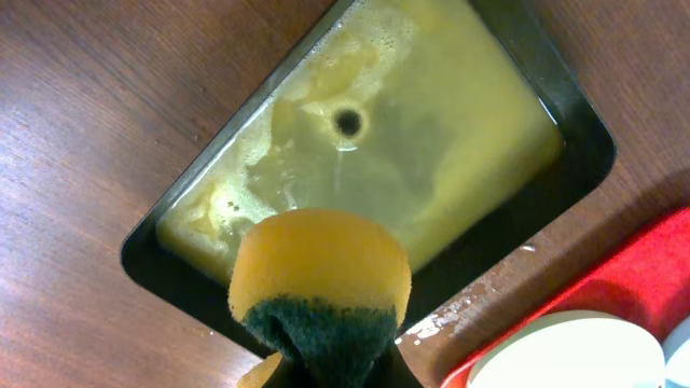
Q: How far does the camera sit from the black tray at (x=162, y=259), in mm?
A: 243 mm.
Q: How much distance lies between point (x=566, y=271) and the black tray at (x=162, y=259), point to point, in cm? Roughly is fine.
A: 32 cm.
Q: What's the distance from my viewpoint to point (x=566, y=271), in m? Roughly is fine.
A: 0.30 m.
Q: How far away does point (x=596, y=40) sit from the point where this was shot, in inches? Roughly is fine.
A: 9 in.
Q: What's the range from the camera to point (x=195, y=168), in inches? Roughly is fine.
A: 9 in.
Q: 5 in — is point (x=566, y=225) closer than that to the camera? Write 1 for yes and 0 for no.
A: 0
